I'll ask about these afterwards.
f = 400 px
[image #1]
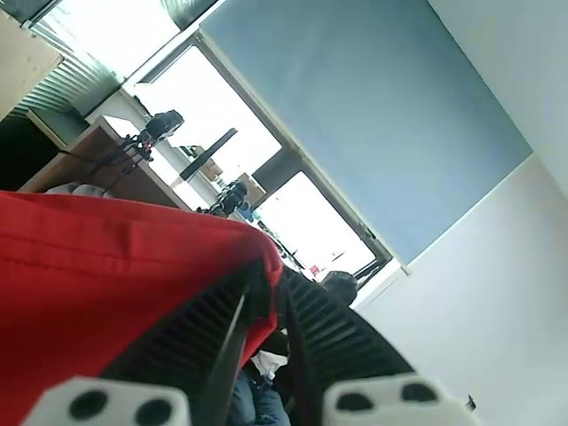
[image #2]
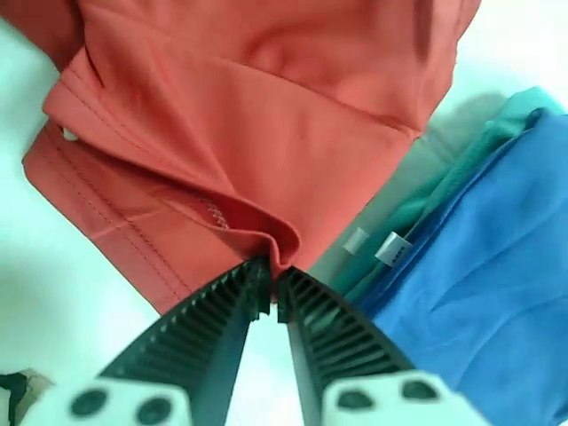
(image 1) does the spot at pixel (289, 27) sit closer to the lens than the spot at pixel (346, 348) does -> No
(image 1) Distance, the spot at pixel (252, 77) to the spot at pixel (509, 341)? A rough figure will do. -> Close to 2.5m.
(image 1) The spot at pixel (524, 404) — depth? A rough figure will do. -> The camera is 3.0m from the spot at pixel (524, 404).
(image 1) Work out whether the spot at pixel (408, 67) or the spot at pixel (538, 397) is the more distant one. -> My answer is the spot at pixel (538, 397).
